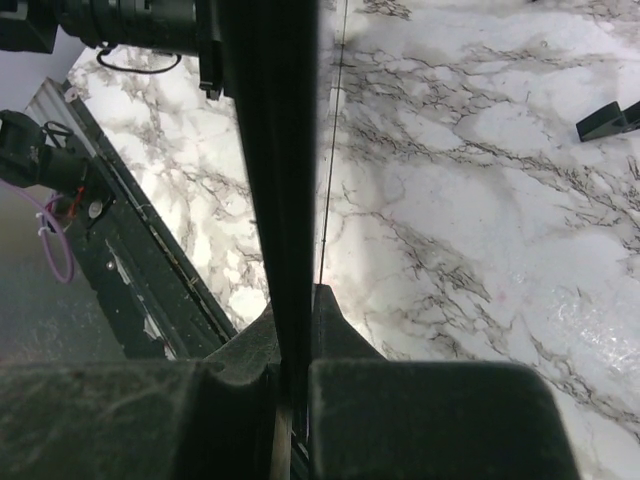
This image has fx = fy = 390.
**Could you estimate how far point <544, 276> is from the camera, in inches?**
12.3 inches

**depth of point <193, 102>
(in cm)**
55.1 centimeters

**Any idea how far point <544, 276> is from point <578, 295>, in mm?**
27 millimeters

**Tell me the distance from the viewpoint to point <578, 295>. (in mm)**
298 millimeters

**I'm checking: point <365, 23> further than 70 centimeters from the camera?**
no

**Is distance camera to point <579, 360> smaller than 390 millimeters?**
yes

